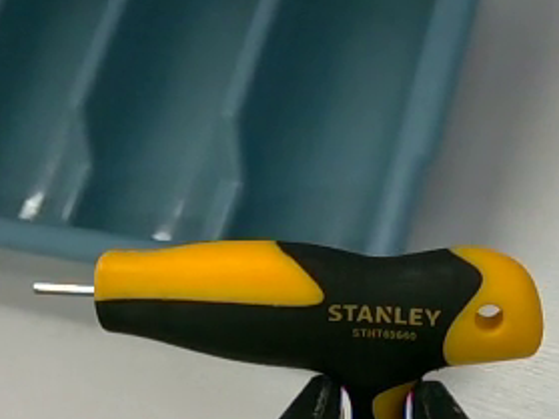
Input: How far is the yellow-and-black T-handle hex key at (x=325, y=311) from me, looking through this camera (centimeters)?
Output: About 13.0 cm.
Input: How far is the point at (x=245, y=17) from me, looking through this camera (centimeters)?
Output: About 59.5 cm.
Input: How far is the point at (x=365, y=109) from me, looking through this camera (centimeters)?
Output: About 52.1 cm.
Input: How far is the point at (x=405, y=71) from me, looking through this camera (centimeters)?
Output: About 52.0 cm.
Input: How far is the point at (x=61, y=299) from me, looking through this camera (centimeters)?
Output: About 58.4 cm.
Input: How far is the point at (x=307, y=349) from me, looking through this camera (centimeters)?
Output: About 13.2 cm.
